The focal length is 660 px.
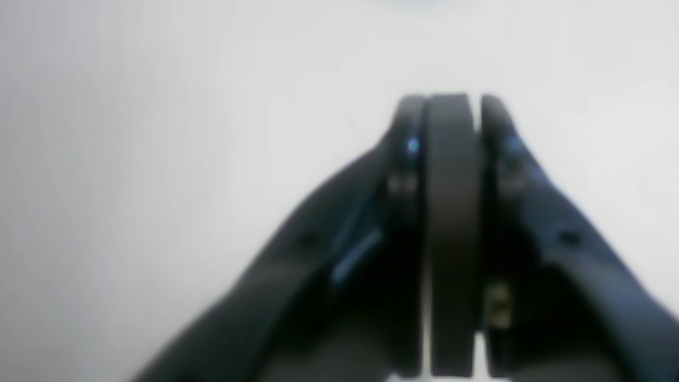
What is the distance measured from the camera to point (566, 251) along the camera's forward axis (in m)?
0.08

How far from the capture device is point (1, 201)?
0.21 meters

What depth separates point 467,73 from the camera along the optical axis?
18.2 centimetres

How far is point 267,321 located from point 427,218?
31mm

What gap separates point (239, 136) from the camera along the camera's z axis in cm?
19.7

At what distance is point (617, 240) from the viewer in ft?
0.53

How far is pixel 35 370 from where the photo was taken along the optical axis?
19.6cm

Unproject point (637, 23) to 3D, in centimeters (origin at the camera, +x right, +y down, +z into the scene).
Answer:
(8.3, -4.7, 17.2)

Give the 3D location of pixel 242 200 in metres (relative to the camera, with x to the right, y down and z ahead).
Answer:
(-0.026, 0.002, 0.192)

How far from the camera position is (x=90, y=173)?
0.21 metres

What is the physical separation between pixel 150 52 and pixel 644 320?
7.04 inches

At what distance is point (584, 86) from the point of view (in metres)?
0.17

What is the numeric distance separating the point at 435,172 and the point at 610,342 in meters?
0.04

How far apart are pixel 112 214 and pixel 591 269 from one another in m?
0.16

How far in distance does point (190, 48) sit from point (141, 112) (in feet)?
0.08

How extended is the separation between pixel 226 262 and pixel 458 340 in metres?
0.10

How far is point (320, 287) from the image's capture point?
8.0 cm

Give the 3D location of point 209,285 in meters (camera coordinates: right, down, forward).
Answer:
(-0.034, 0.025, 0.188)
